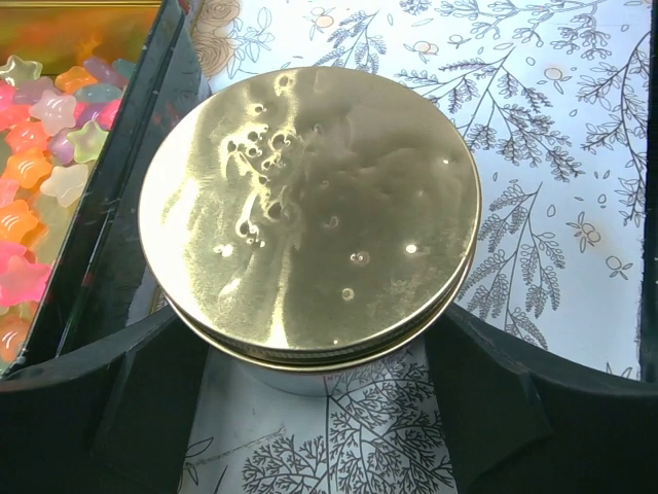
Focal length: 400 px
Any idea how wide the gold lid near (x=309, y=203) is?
about 7.9 cm
